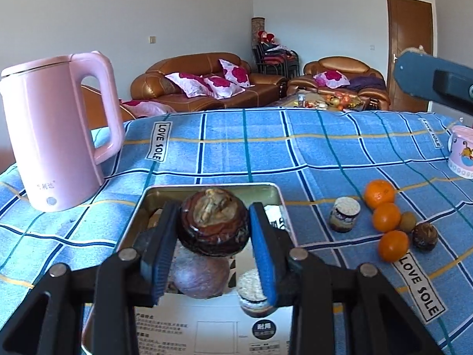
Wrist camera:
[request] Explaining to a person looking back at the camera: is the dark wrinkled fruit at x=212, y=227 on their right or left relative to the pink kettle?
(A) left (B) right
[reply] A
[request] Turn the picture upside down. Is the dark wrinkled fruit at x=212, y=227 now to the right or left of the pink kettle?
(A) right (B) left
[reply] B
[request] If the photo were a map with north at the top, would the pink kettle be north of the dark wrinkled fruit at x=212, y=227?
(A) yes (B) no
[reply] A
